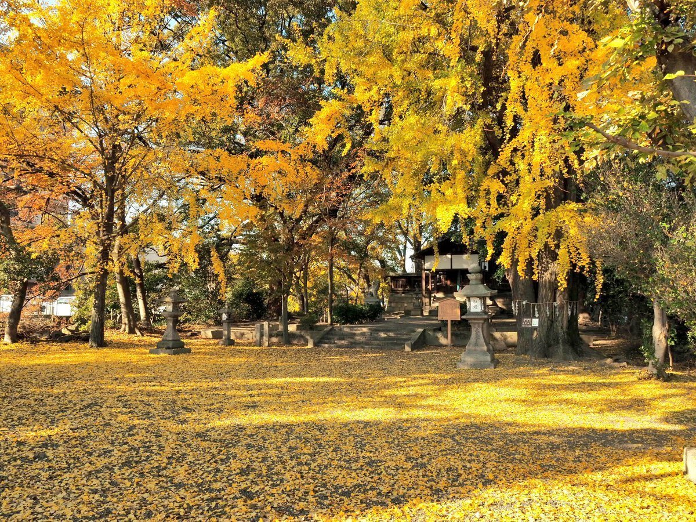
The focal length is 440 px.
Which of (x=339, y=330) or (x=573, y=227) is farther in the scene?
(x=339, y=330)

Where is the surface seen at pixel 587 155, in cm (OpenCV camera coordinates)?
(275, -121, 505)

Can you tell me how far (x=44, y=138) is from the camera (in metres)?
9.97

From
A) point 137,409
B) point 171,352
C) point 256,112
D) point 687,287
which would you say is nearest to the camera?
point 687,287

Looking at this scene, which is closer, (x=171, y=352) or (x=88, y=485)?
(x=88, y=485)

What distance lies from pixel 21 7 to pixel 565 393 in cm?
1162

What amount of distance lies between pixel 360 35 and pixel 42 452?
27.5ft

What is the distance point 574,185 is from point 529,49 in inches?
137

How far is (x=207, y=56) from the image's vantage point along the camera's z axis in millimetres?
12367

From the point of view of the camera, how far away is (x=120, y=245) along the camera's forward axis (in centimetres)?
1181

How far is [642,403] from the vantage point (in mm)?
6223

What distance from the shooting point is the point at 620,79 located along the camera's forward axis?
12.9 feet

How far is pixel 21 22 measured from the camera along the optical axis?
26.2ft

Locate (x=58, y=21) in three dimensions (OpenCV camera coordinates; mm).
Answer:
(-5567, -4597, 8469)

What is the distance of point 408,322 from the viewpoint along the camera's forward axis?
17.5 meters

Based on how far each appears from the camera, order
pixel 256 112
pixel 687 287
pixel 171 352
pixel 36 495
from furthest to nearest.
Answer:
pixel 256 112, pixel 171 352, pixel 687 287, pixel 36 495

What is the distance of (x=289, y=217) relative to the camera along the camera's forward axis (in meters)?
13.0

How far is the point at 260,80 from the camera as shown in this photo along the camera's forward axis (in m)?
13.4

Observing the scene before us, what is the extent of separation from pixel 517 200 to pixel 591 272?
12.3 ft

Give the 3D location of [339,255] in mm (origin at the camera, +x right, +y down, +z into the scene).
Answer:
(-334, -219, 17484)

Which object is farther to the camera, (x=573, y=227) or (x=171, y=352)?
(x=171, y=352)

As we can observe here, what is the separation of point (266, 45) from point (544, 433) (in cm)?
1416

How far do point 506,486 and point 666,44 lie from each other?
157 inches
